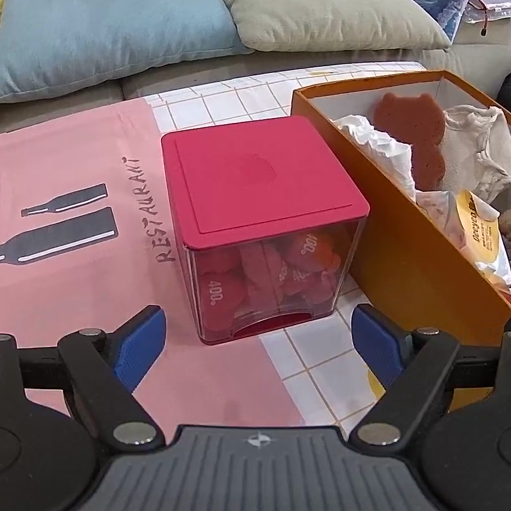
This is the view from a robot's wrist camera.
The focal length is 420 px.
[request] If the cream cloth mitt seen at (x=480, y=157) and the red lid were packed in a box in reverse order from how the photo shows them, which side would the red lid be on, right or left?
A) left B) right
[reply] B)
[request] Which side of the brown bear-shaped sponge, left or right in the camera view, faces away from the red lid?
A) left B) right
[reply] B)
[request] A vertical line starts at the photo's centre and slides sideways. To cross the cream cloth mitt before reaching a side edge, which way should it slide, left or right?
A) right B) left
[reply] A)
[request] For the brown bear-shaped sponge to come late in a sideways sweep across the picture, which side should the sweep start on, right or left?
A) right B) left
[reply] B)
